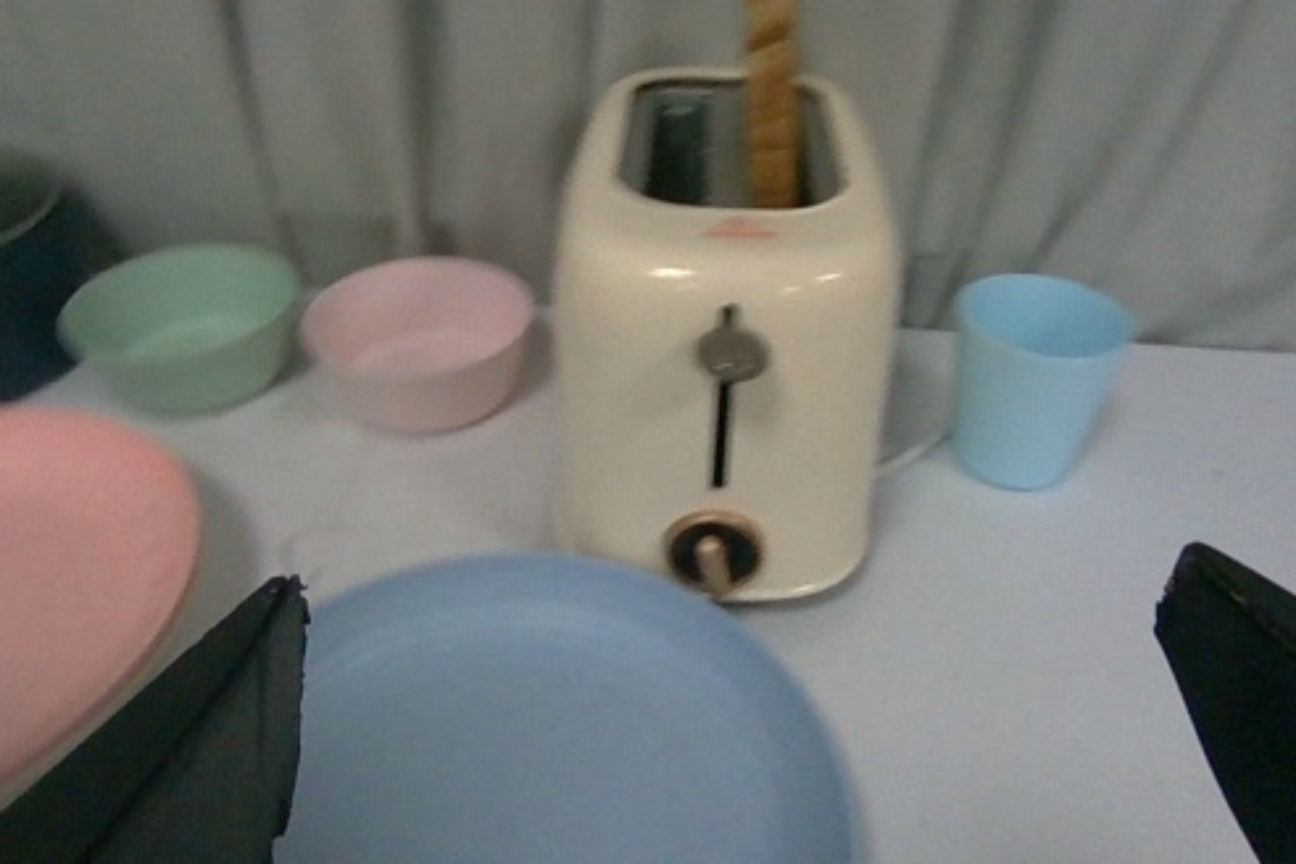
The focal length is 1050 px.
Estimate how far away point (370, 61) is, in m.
0.522
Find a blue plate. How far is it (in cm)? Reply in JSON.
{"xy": [562, 767], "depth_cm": 36.2}
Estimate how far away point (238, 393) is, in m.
0.539
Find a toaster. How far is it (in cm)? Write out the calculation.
Position in the image: (725, 327)
Edges: (555, 318), (890, 351)
Span in pixels = √((890 − 555)² + (351 − 318)²) = 337 px
Real span ≈ 12.0 cm
Depth = focal length × real span / span in pixels = 1050 × 12.0 / 337 = 37.4 cm
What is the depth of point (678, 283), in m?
0.351
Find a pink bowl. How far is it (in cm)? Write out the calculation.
Position in the image: (414, 341)
Edges: (304, 343), (525, 343)
Span in pixels = 525 − 304 = 221 px
Real span ≈ 11.2 cm
Depth = focal length × real span / span in pixels = 1050 × 11.2 / 221 = 53.2 cm
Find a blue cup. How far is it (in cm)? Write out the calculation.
Position in the image: (1031, 399)
Edges: (1038, 489), (1047, 279)
Span in pixels = √((1047 − 1038)² + (489 − 279)²) = 210 px
Real span ≈ 10.0 cm
Depth = focal length × real span / span in pixels = 1050 × 10.0 / 210 = 50.0 cm
